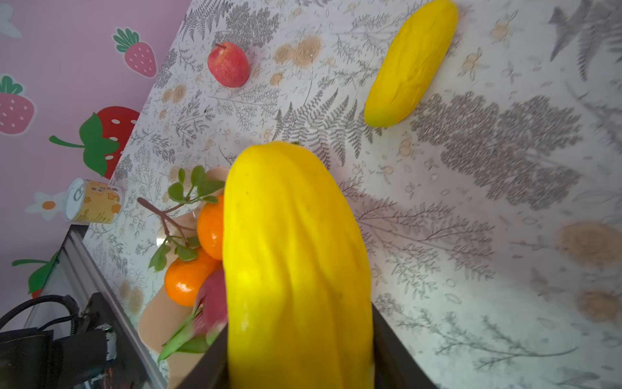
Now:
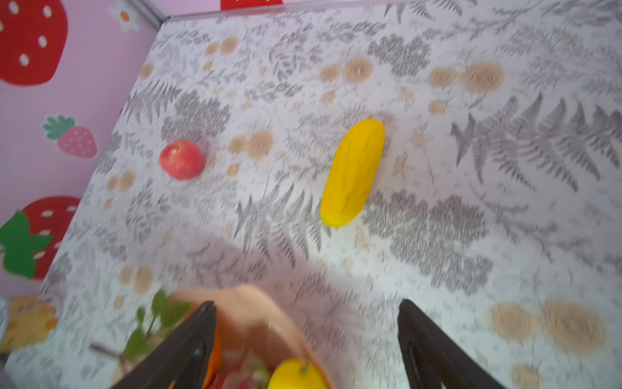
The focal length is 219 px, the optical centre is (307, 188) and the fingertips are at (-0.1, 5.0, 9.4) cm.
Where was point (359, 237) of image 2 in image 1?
[406, 143]
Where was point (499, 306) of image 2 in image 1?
[578, 225]
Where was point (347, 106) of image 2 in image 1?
[412, 1]
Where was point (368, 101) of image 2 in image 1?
out of view
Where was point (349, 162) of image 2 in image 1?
[409, 44]
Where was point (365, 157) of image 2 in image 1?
[429, 38]
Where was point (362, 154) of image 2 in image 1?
[425, 34]
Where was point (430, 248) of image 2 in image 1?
[493, 156]
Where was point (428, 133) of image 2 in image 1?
[516, 23]
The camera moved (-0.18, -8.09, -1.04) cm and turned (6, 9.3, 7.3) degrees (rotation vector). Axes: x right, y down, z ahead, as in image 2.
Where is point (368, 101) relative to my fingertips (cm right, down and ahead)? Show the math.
Match in image 1: out of view, so can't triangulate
Depth by eye ≈ 29.1 cm
Right of the camera ≈ 8.1 cm
Down from the camera ≈ -10.8 cm
Offset = (right, down, depth) - fingertips = (8.1, -10.8, 29.1) - (-0.1, 5.0, 9.4) = (8.2, -15.8, 19.7) cm
If I closed now, would that point be between the fingertips? no
